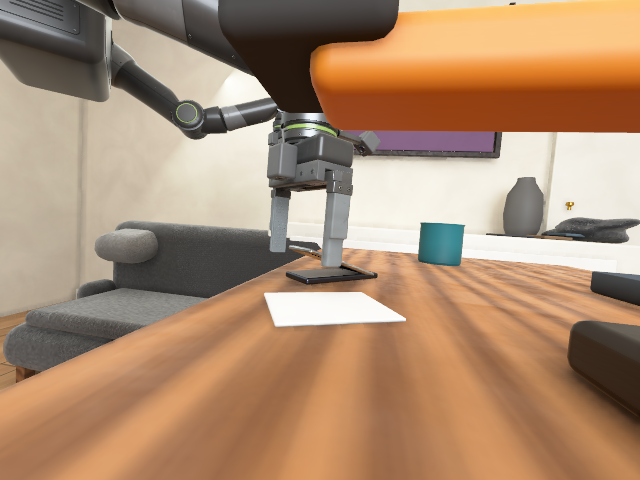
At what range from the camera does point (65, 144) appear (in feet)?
7.86

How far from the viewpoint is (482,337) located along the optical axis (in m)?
0.19

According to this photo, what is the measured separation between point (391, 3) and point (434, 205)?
212.0 cm

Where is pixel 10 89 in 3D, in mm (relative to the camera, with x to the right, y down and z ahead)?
(-2249, -1094, 2012)

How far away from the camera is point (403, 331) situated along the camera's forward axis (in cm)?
19.1

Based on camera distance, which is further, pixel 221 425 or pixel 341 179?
pixel 341 179

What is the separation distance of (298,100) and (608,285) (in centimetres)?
46.7

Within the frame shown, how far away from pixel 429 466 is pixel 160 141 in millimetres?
2853

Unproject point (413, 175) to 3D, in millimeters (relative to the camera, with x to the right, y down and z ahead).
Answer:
(686, -473, 2032)

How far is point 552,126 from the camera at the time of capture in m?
0.10

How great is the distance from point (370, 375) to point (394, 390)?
14 millimetres

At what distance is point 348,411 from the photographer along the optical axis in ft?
0.34

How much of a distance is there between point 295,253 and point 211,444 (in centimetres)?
149.4

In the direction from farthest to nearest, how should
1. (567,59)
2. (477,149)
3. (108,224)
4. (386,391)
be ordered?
(108,224) → (477,149) → (386,391) → (567,59)

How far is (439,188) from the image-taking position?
6.575ft

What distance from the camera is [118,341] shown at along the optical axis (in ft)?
0.49

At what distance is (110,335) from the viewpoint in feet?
3.99

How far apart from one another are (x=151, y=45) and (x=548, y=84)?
3179 mm

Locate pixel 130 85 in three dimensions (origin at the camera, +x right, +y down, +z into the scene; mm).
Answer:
(-553, -450, 807)

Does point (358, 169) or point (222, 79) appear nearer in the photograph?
point (358, 169)

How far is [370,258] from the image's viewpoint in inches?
24.57

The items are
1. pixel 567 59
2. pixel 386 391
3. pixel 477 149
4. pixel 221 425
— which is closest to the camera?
pixel 567 59
